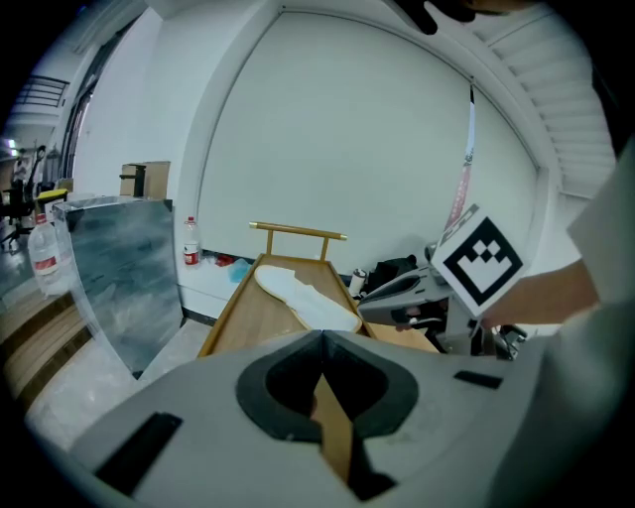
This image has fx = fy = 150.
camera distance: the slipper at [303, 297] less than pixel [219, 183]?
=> Yes.
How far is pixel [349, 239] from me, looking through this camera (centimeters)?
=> 89.0 centimeters.
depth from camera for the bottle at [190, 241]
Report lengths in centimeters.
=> 70.8 centimeters.
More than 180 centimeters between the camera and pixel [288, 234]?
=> No.
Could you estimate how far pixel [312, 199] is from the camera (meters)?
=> 0.801 meters.
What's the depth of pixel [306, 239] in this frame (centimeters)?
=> 86.7 centimeters.
